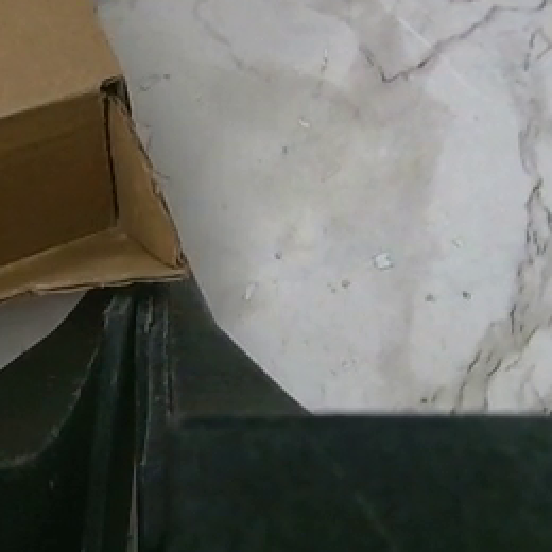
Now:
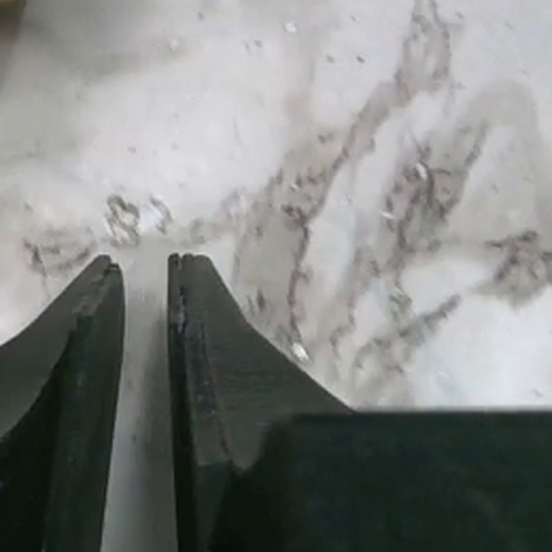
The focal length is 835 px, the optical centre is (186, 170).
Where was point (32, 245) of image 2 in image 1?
out of view
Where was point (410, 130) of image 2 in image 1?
[531, 383]
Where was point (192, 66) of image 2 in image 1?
[270, 319]
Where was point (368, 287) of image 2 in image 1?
out of view
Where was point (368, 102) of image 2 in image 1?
[478, 350]
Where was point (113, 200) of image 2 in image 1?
hidden
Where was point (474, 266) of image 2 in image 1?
out of view
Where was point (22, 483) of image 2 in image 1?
on the gripper
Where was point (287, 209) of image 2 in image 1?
hidden
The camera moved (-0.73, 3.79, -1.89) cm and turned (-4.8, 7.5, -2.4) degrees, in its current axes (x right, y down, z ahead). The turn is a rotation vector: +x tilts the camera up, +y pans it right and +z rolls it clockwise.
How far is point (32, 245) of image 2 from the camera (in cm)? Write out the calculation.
Same point in image 1: out of view, so can't triangulate
Depth by eye ≈ 16.0 cm
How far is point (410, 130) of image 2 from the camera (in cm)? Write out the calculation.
Same point in image 1: (531, 383)
Lens distortion: small
With the camera's turn undone = (531, 383) rotated by (4.8, -7.5, 2.4) degrees = (397, 314)
Parallax in y = 314 - 130 = 184 px
Pixels from centre = 314 - 170 = 144 px
Depth = (focal length × move down - pixels from centre × move ahead) / parallax = (835 × 3.79 - 144 × (-1.89)) / 184 = (3164.65 - (-272.16)) / 184 = 3436.81 / 184 = 18.7 cm
